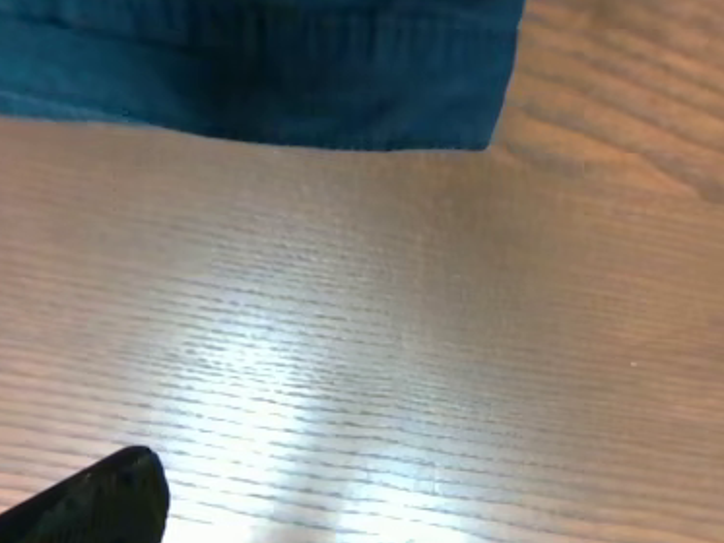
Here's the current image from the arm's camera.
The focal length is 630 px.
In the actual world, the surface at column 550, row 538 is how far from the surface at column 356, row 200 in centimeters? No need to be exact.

19 cm.

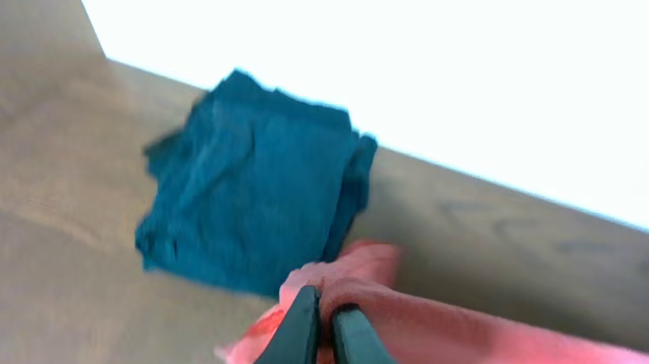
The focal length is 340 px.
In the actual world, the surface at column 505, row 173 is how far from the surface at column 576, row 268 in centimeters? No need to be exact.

18 cm.

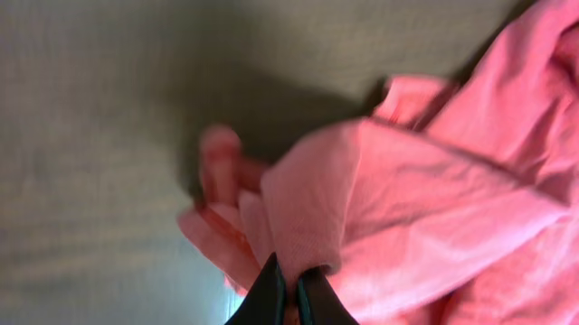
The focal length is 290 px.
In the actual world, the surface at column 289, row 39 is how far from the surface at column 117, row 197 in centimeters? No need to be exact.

16 cm.

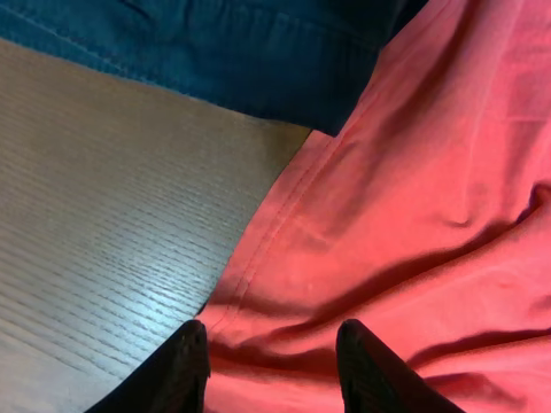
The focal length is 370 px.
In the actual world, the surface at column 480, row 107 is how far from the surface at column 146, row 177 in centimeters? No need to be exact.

20 cm.

